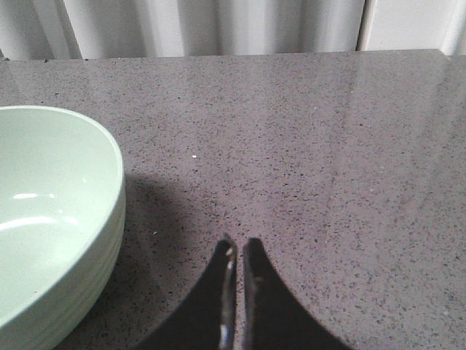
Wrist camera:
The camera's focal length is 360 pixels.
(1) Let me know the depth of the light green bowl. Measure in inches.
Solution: Approximately 11.7 inches.
